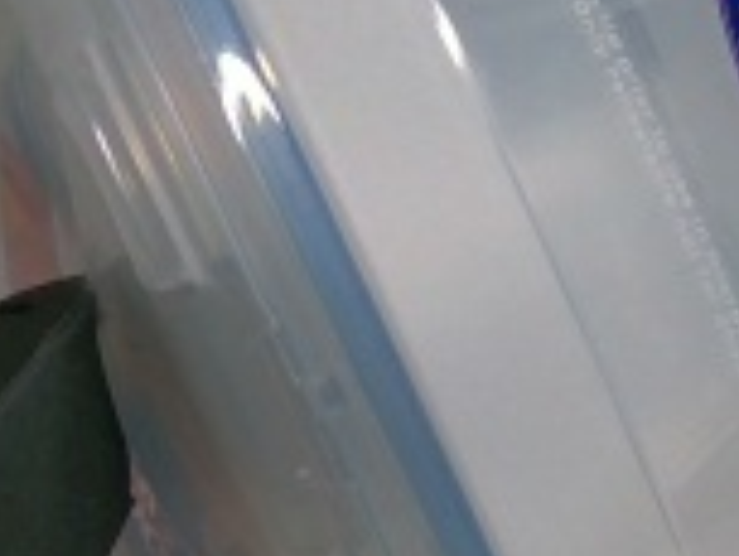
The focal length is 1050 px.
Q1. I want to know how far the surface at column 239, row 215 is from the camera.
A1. Estimated at 7.9 cm.

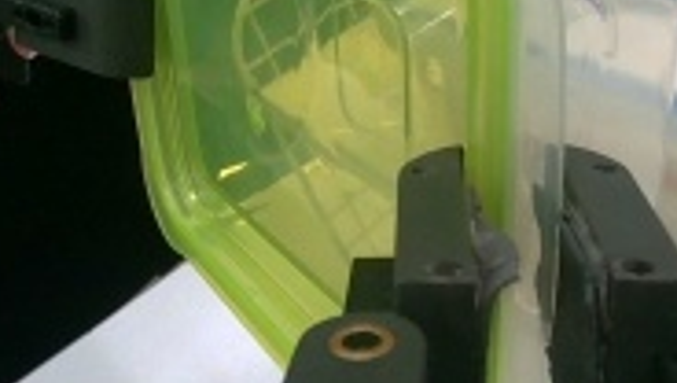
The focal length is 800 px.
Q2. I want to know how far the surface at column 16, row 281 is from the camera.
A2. Estimated at 121.3 cm.

